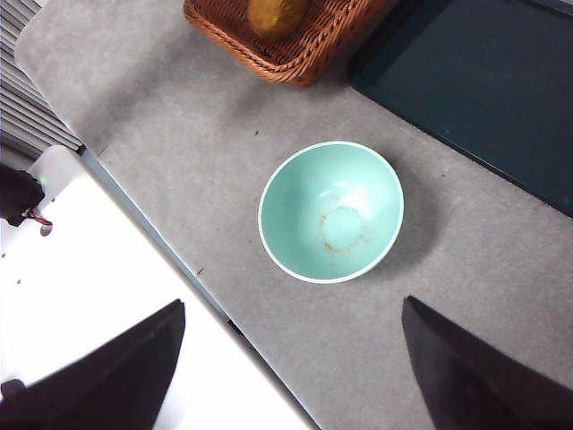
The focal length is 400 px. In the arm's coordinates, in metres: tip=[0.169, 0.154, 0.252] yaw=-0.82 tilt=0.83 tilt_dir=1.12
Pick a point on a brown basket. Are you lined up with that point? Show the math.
Brown basket: pixel (295, 60)
Spot straight below the gripper: (397, 355)
Offset right in the picture ≈ -0.059 m
Offset up in the picture ≈ 0.249 m
Picture right, in the arm's axes = (cos(yaw), sin(yaw)) = (cos(-0.82), sin(-0.82)) = (0.682, -0.731)
Picture up, in the arm's axes = (-sin(yaw), cos(yaw)) = (0.731, 0.682)
Move = offset right × picture right + offset up × picture up = -0.059 × (0.682, -0.731) + 0.249 × (0.731, 0.682) = (0.142, 0.213) m
Goal = tip + move = (0.169, 0.154) + (0.142, 0.213) = (0.311, 0.367) m
Distance to move = √(0.142² + 0.213²) = 0.256 m
Lined up (within 0.02 m)? 0.256 ≥ 0.02, so no
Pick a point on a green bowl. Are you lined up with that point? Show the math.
Green bowl: pixel (331, 208)
Spot straight below the gripper: (397, 355)
Offset right in the picture ≈ -0.048 m
Offset up in the picture ≈ 0.129 m
Picture right, in the arm's axes = (cos(yaw), sin(yaw)) = (cos(-0.82), sin(-0.82)) = (0.682, -0.731)
Picture up, in the arm's axes = (-sin(yaw), cos(yaw)) = (0.731, 0.682)
Move = offset right × picture right + offset up × picture up = -0.048 × (0.682, -0.731) + 0.129 × (0.731, 0.682) = (0.062, 0.123) m
Goal = tip + move = (0.169, 0.154) + (0.062, 0.123) = (0.231, 0.277) m
Distance to move = √(0.062² + 0.123²) = 0.138 m
Lined up (within 0.02 m)? 0.138 ≥ 0.02, so no
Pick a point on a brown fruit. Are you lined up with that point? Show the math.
Brown fruit: pixel (273, 18)
Spot straight below the gripper: (397, 355)
Offset right in the picture ≈ -0.096 m
Offset up in the picture ≈ 0.344 m
Picture right, in the arm's axes = (cos(yaw), sin(yaw)) = (cos(-0.82), sin(-0.82)) = (0.682, -0.731)
Picture up, in the arm's axes = (-sin(yaw), cos(yaw)) = (0.731, 0.682)
Move = offset right × picture right + offset up × picture up = -0.096 × (0.682, -0.731) + 0.344 × (0.731, 0.682) = (0.186, 0.305) m
Goal = tip + move = (0.169, 0.154) + (0.186, 0.305) = (0.355, 0.459) m
Distance to move = √(0.186² + 0.305²) = 0.357 m
Lined up (within 0.02 m)? 0.357 ≥ 0.02, so no
